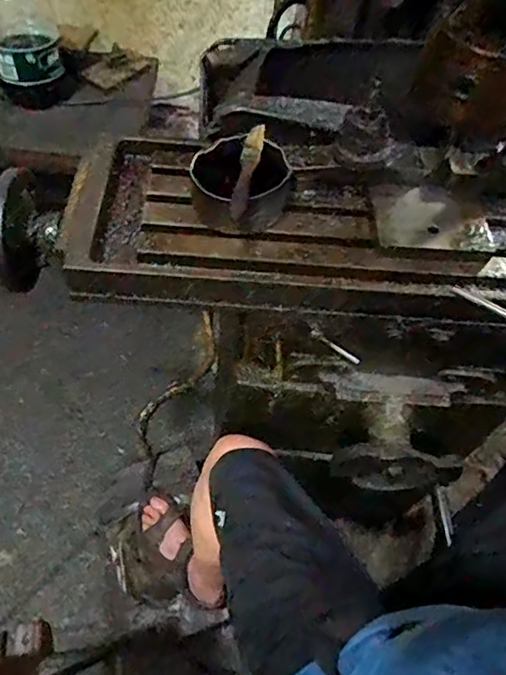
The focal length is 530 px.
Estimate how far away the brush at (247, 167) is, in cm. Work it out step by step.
Opposite edges: (258, 125), (235, 221)
Real size across the view ~ 10.9 cm
Size in pixels = sqrt((258 - 235)**2 + (221 - 125)**2) = 99 px
Depth = focal length * real size / size in pixels = 530 * 10.9 / 99 = 58.4 cm
